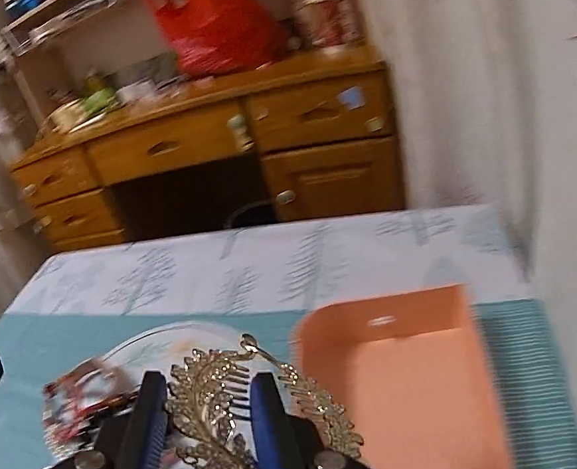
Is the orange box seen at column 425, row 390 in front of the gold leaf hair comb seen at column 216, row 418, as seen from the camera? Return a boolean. false
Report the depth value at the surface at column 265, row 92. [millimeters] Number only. 926
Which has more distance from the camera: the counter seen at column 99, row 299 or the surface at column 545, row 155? counter seen at column 99, row 299
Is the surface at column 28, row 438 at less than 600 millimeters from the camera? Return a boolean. true
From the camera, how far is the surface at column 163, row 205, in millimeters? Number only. 1381
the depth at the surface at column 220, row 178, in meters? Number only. 1.285
